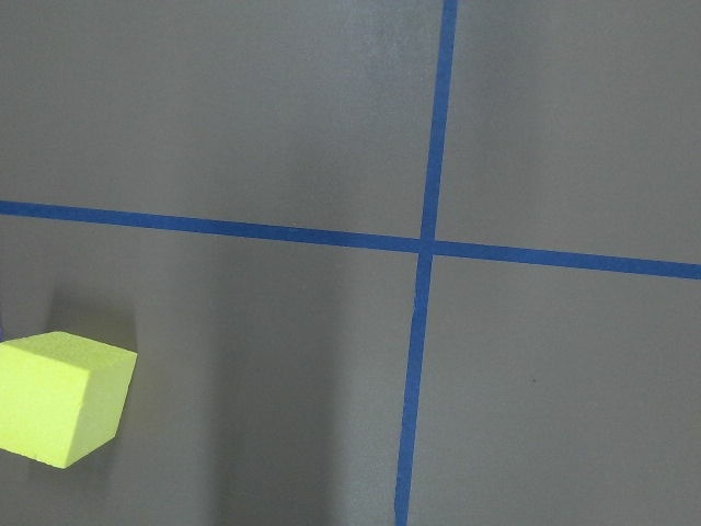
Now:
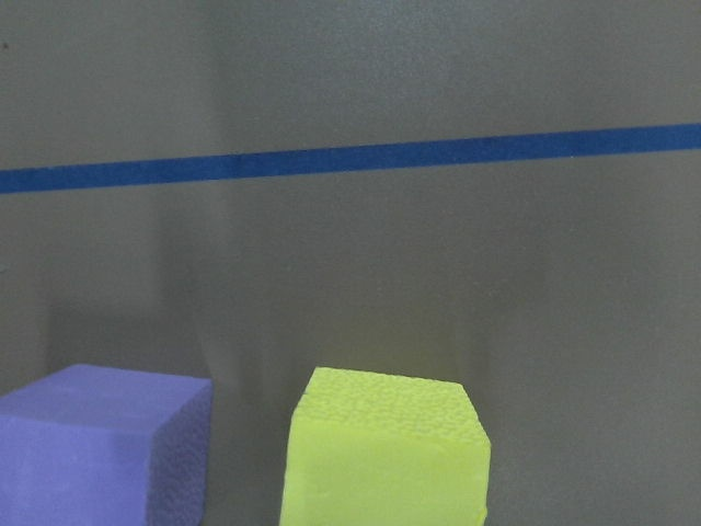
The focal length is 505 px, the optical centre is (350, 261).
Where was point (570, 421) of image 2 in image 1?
[193, 384]
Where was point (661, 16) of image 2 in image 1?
[268, 170]
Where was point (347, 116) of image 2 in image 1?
[99, 198]
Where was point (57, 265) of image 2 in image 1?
out of view
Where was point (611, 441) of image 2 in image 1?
[214, 399]
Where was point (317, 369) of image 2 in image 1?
[55, 332]
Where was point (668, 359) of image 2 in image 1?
[250, 357]
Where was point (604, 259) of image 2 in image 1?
[222, 295]
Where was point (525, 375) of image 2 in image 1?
[172, 354]
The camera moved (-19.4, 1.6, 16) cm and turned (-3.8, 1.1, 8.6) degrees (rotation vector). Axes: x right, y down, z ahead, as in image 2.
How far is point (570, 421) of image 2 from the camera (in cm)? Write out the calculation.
Same point in image 1: (193, 384)
Lens distortion: small
With the camera's turn undone = (193, 384) rotated by (3.8, -1.1, -8.6) degrees = (202, 372)
Shift in x = 202 - 570 = -368 px
Pixels from centre = 202 - 350 = -148 px
Depth = (focal length * move right - pixels from centre * move ahead) / shift = (505 * (-19.4) - (-148) * 16) / (-368) = (-9797 - (-2368)) / (-368) = -7429 / (-368) = 20.2 cm
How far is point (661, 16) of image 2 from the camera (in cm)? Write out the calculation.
Same point in image 1: (268, 170)
Lens distortion: small
With the camera's turn undone = (268, 170) rotated by (3.8, -1.1, -8.6) degrees = (241, 149)
Shift in x = 241 - 661 = -420 px
Pixels from centre = 241 - 350 = -109 px
Depth = (focal length * move right - pixels from centre * move ahead) / shift = (505 * (-19.4) - (-109) * 16) / (-420) = (-9797 - (-1744)) / (-420) = -8053 / (-420) = 19.2 cm
